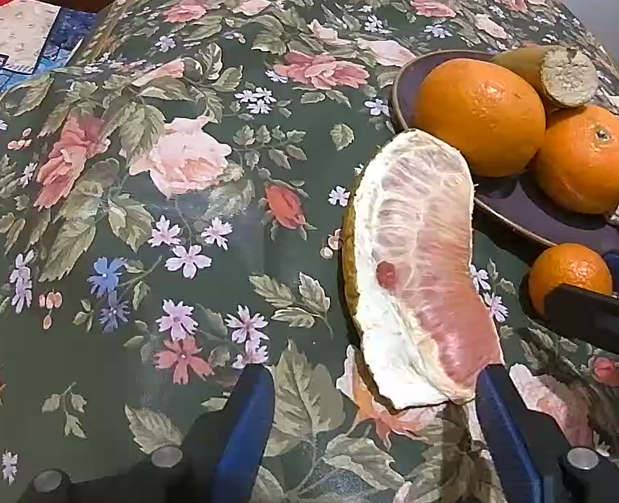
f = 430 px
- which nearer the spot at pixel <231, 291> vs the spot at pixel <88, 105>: spot at pixel <231, 291>
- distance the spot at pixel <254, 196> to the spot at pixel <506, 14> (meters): 0.441
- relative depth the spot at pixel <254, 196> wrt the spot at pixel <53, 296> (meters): 0.030
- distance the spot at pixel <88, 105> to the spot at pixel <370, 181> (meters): 0.156
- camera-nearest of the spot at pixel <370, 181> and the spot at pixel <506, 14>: spot at pixel <370, 181>
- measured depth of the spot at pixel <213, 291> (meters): 0.143
